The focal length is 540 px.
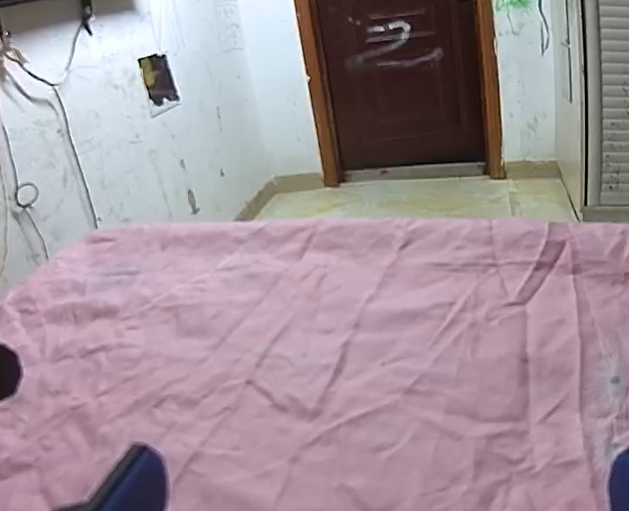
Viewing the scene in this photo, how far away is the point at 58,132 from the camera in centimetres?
138.1

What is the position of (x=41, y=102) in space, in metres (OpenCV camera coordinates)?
(-0.756, -0.429, 1.313)

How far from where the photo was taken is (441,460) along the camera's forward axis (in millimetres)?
181

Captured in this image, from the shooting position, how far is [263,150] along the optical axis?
277.4 cm

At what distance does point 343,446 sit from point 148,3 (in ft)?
6.474

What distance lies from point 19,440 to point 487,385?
227 mm

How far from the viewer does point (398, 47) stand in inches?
97.26

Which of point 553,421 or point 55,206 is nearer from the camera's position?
point 553,421

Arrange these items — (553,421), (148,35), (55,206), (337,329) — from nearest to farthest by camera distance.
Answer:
(553,421) < (337,329) < (55,206) < (148,35)

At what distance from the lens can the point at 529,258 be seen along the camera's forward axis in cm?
28.4

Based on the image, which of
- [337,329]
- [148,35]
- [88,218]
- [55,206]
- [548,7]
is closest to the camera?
[337,329]

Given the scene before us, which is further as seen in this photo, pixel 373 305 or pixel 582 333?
pixel 373 305

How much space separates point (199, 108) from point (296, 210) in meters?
0.694

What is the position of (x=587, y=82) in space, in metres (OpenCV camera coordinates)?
(0.938, -0.636, 1.674)

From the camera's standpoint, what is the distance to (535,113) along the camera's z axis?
7.697ft

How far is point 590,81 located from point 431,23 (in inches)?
38.23

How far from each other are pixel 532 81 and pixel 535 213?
2.206 ft

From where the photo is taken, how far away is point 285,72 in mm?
2598

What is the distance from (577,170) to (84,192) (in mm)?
1743

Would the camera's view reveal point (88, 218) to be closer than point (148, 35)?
Yes

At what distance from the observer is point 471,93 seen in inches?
97.25

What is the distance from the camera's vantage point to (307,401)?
0.740 ft

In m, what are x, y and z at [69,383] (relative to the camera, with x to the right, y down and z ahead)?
(-0.137, 0.066, 0.271)
